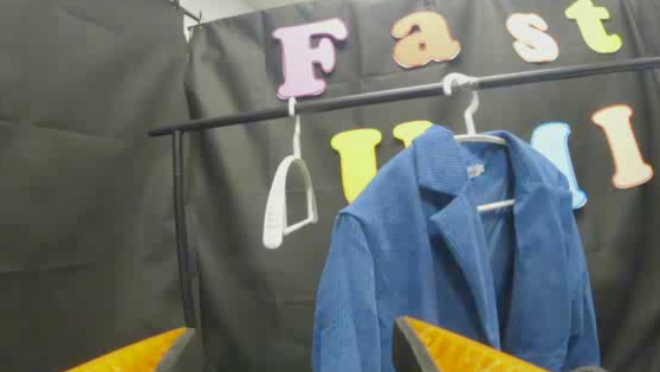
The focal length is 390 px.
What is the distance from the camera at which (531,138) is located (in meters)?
1.057

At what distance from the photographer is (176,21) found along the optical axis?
1335mm

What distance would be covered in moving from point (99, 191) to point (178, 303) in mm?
480

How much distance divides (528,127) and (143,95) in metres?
1.254

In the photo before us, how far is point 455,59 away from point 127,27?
3.821ft

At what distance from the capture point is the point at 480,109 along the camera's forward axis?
3.732ft

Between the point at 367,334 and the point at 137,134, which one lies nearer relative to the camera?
the point at 367,334

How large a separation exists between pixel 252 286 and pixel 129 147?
61.3 cm

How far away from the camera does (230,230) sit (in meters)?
1.179

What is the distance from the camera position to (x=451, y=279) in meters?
0.395

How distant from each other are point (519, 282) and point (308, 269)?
2.393ft

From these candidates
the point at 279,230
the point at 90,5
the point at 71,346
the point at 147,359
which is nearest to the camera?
the point at 147,359

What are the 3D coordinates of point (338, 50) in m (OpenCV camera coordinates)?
(0.040, -0.564, 1.314)

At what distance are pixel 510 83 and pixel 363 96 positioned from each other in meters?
0.222

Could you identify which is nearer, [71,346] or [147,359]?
[147,359]

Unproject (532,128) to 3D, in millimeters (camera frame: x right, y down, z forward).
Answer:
(645, -181, 1063)

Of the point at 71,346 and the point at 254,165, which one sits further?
the point at 254,165

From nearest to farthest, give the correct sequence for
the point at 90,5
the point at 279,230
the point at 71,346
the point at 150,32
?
the point at 279,230 → the point at 71,346 → the point at 90,5 → the point at 150,32

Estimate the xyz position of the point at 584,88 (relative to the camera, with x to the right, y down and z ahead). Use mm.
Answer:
(867, -326, 1020)

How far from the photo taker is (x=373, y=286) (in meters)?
0.365

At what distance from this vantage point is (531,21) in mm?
1153

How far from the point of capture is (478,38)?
1.203m

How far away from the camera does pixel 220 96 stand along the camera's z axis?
1300 mm
